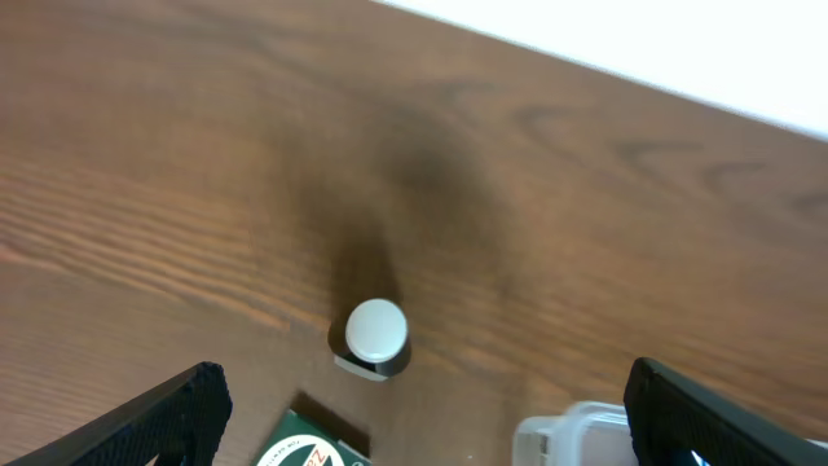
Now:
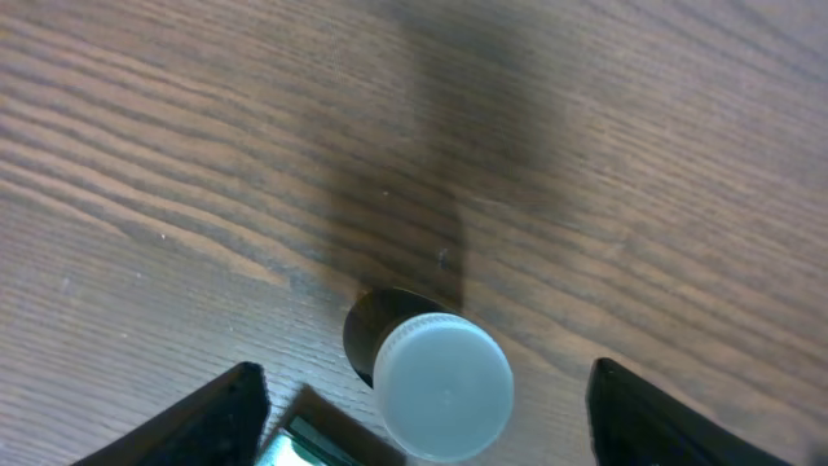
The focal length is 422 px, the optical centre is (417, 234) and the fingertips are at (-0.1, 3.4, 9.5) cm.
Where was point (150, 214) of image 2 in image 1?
[200, 288]
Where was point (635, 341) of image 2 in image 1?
[513, 350]
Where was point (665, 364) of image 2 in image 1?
[535, 364]
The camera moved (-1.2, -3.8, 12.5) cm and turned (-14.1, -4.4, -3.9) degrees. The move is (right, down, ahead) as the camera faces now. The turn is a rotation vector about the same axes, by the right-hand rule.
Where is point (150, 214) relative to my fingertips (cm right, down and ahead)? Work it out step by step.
Match in image 1: (200, 288)
Lens distortion: small
With the camera's turn undone = (200, 288) rotated by (14.1, 4.4, 3.9) degrees = (239, 170)
Shift in x = 239 − 150 = 89 px
Pixels from centre = 239 − 417 = -178 px
Depth = (focal length × move right − pixels from centre × move ahead) ÷ shift = (422 × (-1.2) − (-178) × 12.5) ÷ 89 = (-506.4 − (-2225)) ÷ 89 = 1718.6 ÷ 89 = 19.3 cm
Right of the camera ≈ -12.4 cm
Down from the camera ≈ -0.9 cm
Offset = (right, down, depth) − fingertips = (-12.4, -0.9, 19.3) − (-0.1, 3.4, 9.5) = (-12.3, -4.3, 9.8) cm
Between the fingers? no
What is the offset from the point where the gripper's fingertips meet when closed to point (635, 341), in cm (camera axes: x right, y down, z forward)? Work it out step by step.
Match in image 1: (513, 350)
Lens distortion: small
With the camera's turn undone = (513, 350) rotated by (14.1, 4.4, 3.9) degrees = (539, 252)
Shift in x = 539 − 635 = -96 px
Pixels from centre = 539 − 417 = 122 px
Depth = (focal length × move right − pixels from centre × move ahead) ÷ shift = (422 × (-1.2) − 122 × 12.5) ÷ (-96) = (-506.4 − 1525) ÷ (-96) = -2031.4 ÷ (-96) = 21.2 cm
Right of the camera = (x − centre x) × depth ÷ focal length = (635 − 417) × 21.2 ÷ 422 = 11.0 cm
Down from the camera = (y − centre y) × depth ÷ focal length = (341 − 234) × 21.2 ÷ 422 = 5.4 cm
Offset = (right, down, depth) − fingertips = (11.0, 5.4, 21.2) − (-0.1, 3.4, 9.5) = (11.1, 2.0, 11.7) cm
Between the fingers? no
